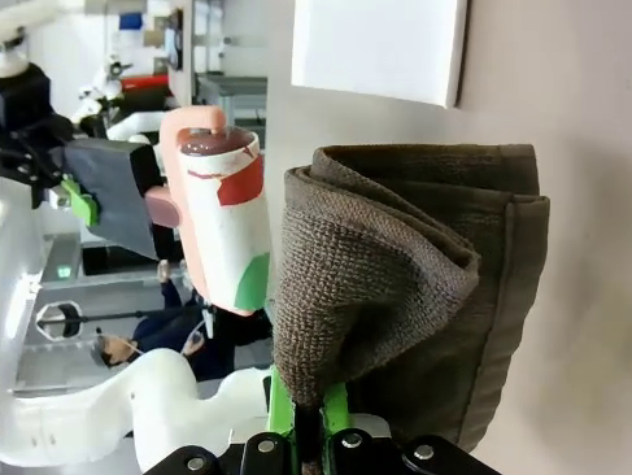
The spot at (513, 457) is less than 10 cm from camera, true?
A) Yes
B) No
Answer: B)
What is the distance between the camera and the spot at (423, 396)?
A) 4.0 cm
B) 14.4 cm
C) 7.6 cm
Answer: B)
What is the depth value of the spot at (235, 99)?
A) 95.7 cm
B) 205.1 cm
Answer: B)
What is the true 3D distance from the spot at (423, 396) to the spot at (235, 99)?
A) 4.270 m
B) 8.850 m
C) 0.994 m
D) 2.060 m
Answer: D)
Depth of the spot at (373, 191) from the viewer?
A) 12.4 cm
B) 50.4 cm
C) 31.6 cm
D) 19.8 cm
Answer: A)
